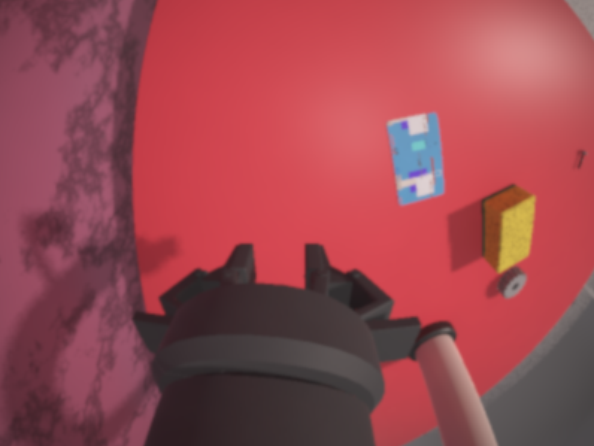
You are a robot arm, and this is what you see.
what is distance of the gear at (509, 279) to the camera
Give it in cm. Answer: Approx. 28.4 cm
What distance is the spot at pixel (445, 46) from the camera at (cm)? Answer: Approx. 17.0 cm
What's the distance from my viewpoint to the spot at pixel (460, 161) (cm)? Answer: Approx. 22.3 cm
camera to the card at (417, 157) distance pls
Give it in cm. Answer: Approx. 22.1 cm
